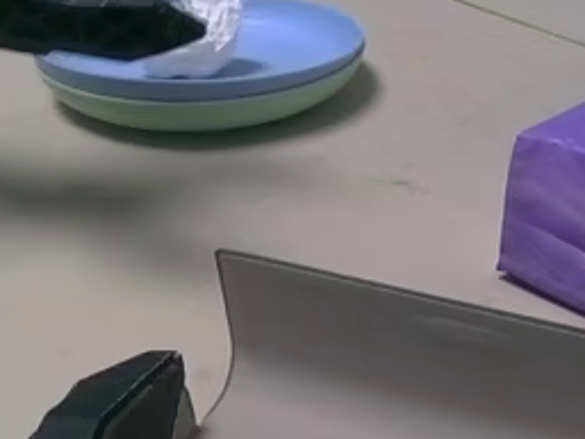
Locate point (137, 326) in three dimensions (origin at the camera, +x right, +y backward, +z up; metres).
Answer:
(-0.058, -0.334, -0.041)

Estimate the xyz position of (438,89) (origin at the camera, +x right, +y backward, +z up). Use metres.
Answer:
(0.089, -0.552, 0.078)

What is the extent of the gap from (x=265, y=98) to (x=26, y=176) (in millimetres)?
124

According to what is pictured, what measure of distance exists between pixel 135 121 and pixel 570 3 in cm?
40.5

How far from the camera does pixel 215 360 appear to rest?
316 millimetres

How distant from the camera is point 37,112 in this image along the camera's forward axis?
520 mm

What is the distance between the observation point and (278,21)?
2.010ft

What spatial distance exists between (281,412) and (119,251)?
126mm

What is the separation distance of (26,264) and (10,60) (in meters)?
0.269

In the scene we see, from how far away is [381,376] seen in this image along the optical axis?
0.275m

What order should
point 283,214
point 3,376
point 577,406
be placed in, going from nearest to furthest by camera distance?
1. point 577,406
2. point 3,376
3. point 283,214

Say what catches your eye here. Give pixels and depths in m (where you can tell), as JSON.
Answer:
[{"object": "pale blue plate", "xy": [292, 35], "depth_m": 0.599}, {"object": "green plate", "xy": [155, 108], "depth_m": 0.462}, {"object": "crumpled white tissue wad", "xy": [192, 10]}]

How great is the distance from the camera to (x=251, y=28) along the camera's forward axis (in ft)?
2.006

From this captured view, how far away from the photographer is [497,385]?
0.850 feet

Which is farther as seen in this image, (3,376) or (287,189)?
(287,189)

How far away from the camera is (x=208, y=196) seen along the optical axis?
427 mm

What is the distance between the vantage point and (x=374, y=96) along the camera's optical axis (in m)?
0.539

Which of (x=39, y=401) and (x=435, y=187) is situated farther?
(x=435, y=187)
